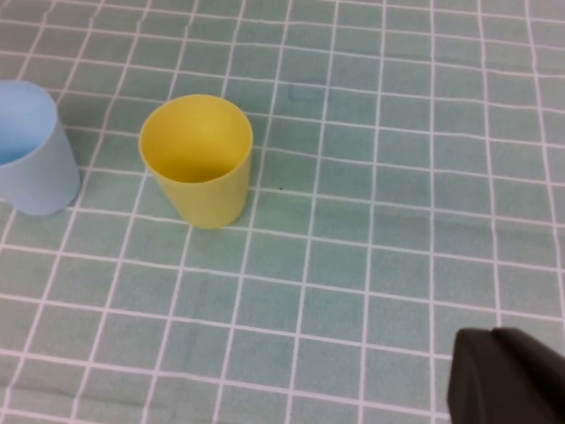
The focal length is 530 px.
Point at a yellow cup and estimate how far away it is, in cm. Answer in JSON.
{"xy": [199, 159], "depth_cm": 43.6}
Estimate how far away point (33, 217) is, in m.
0.436
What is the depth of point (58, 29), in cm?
54.1
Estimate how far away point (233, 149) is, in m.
0.418
